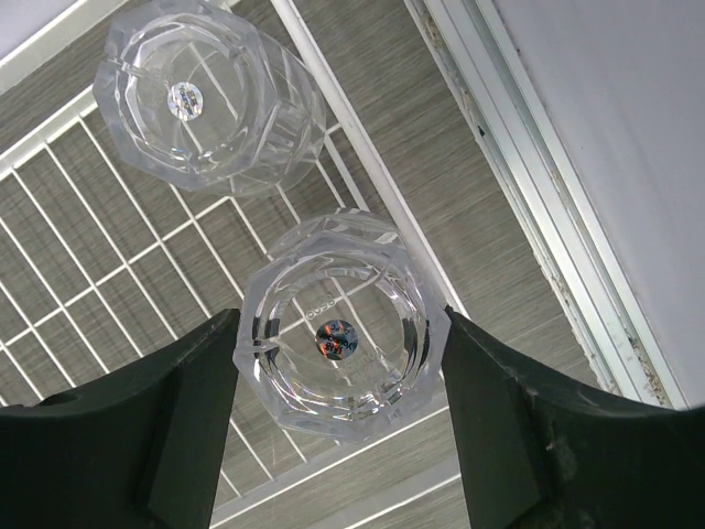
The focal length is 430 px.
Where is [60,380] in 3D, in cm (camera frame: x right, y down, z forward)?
(-22.1, 8.6, 33.0)

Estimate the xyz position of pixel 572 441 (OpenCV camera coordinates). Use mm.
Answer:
(32, 24, 61)

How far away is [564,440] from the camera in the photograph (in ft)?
0.207

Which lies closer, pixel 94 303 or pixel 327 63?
pixel 327 63

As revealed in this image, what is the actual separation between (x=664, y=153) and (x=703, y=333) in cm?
13.2

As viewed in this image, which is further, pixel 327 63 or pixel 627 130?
pixel 327 63

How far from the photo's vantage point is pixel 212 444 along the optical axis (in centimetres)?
11.6

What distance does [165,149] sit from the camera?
0.509 feet

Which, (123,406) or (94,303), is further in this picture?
(94,303)

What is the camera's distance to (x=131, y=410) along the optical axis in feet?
0.243

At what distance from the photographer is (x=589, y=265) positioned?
0.325m

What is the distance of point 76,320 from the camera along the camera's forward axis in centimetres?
31.9

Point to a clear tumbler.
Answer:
[336,335]

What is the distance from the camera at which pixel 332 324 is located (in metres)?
0.137

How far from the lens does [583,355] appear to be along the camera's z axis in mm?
303

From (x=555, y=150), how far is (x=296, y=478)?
31.9 centimetres

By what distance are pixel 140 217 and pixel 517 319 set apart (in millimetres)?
271

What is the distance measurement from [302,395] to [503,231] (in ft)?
0.678
